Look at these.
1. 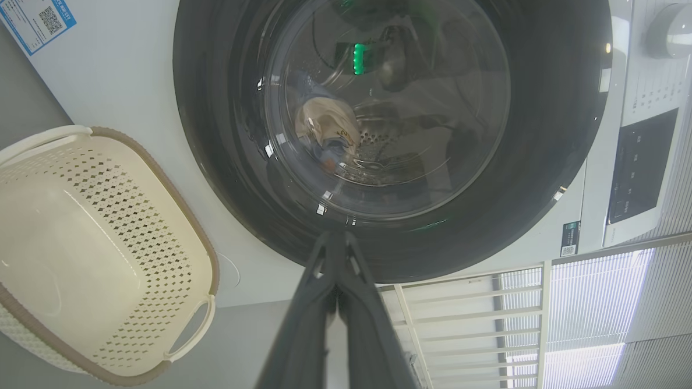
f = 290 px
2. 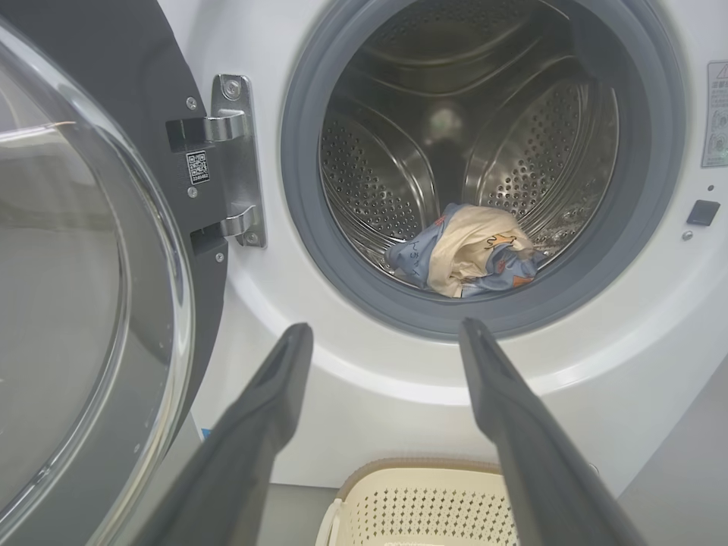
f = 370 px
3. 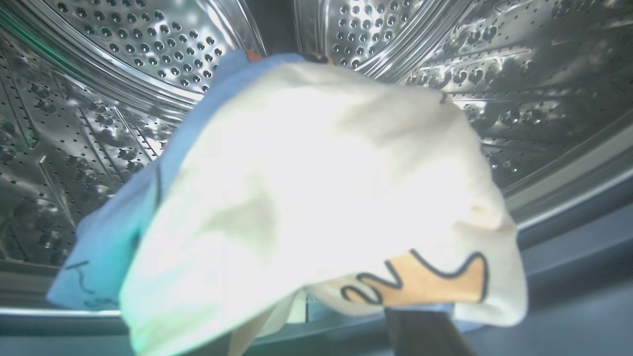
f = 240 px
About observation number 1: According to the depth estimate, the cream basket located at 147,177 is 41.5 centimeters from the camera.
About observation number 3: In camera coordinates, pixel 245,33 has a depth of 26.3 centimeters.
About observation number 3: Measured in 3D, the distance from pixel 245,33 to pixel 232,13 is 2.2 centimeters.
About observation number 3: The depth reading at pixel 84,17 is 23.3 centimeters.
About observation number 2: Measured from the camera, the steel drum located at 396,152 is 66.3 centimeters away.
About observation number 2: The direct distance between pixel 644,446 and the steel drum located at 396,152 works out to 57.9 centimeters.
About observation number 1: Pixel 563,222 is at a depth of 40.6 centimeters.
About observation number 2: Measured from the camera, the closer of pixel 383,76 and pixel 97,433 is pixel 97,433.
